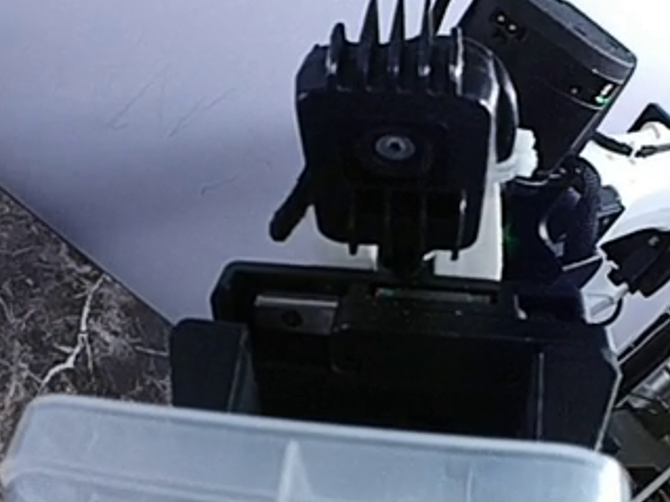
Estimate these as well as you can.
camera-to-surface at 150,381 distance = 606 mm.
est. distance the surface at 51,479 to the surface at 154,332 = 624 mm.
the surface at 271,9 to the surface at 150,381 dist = 371 mm.
the surface at 410,251–the surface at 255,320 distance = 53 mm.
measured depth of the surface at 410,251 = 160 mm.
camera-to-surface at 255,320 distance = 193 mm.
